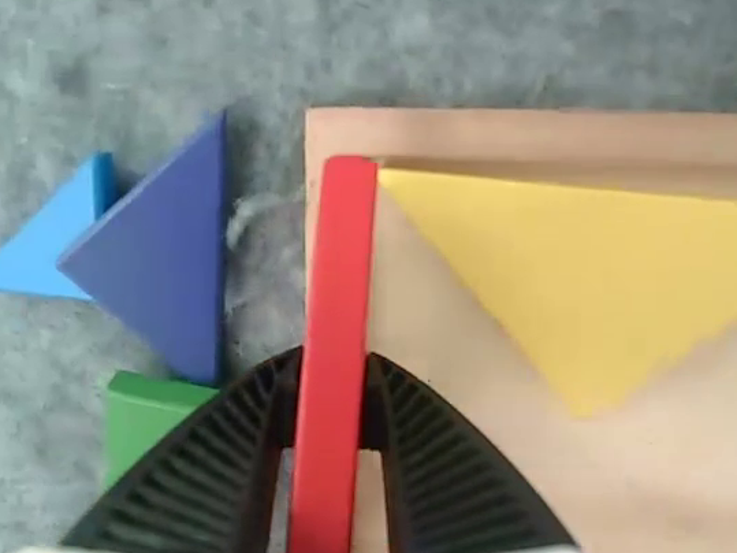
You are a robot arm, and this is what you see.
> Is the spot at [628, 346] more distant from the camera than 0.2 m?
nope
